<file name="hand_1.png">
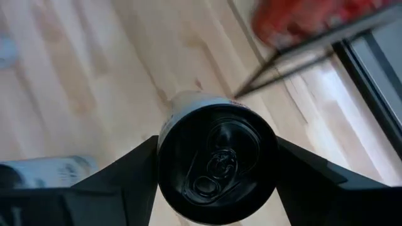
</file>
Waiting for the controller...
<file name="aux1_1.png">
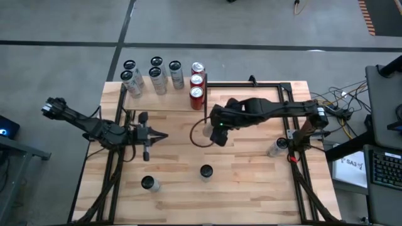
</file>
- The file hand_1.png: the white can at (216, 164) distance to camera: 3.4 inches
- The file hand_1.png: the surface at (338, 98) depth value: 15.0 inches
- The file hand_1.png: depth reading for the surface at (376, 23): 9.2 inches
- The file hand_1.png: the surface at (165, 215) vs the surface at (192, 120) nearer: The surface at (192, 120)
